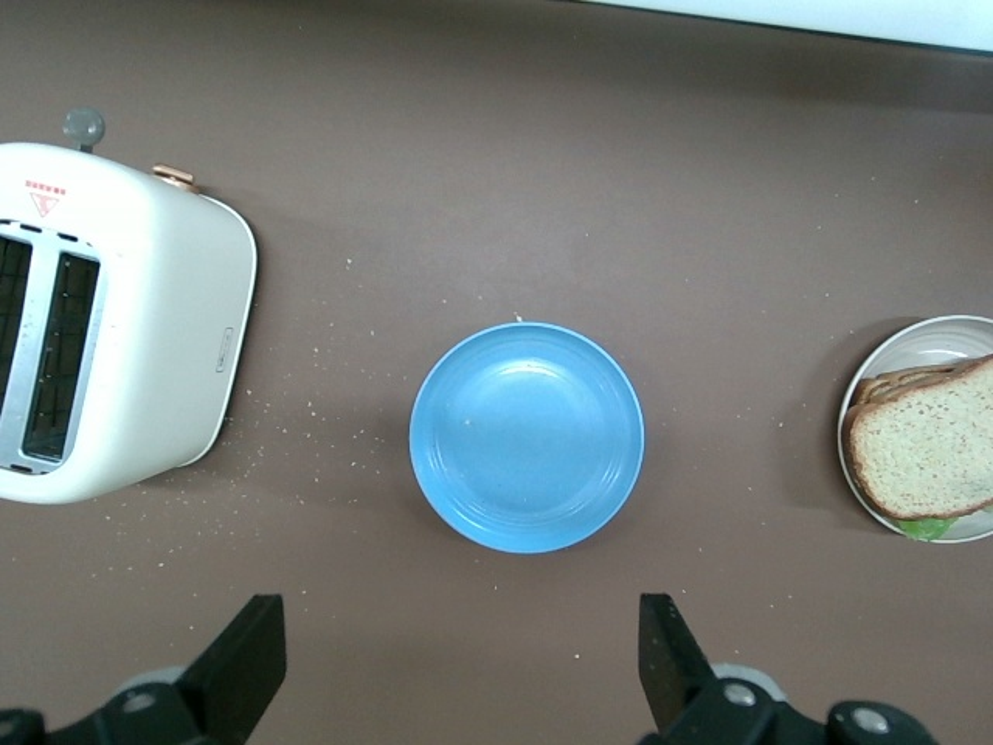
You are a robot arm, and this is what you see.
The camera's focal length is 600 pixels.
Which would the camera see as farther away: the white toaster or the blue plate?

The blue plate, by depth.

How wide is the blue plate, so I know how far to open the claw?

That'd be about 7.8 inches.

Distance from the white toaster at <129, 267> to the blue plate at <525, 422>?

About 12.4 inches, straight-line.

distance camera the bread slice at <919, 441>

Close to 20.3 inches.

